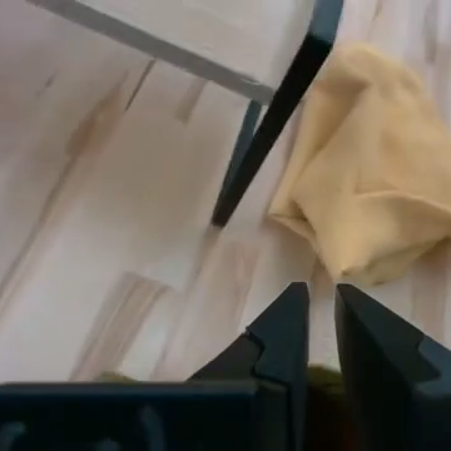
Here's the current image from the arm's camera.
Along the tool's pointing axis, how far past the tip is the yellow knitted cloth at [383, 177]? 272 millimeters.
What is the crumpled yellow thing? a cloth
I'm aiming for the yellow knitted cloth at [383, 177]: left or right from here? Right.
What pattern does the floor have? light wood grain
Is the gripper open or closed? slightly open
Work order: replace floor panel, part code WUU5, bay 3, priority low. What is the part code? The part code is WUU5.
